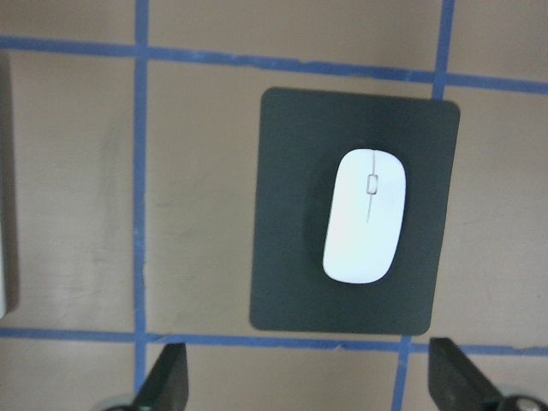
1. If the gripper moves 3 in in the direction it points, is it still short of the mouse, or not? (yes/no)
yes
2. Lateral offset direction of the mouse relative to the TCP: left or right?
right
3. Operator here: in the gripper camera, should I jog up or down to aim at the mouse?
up
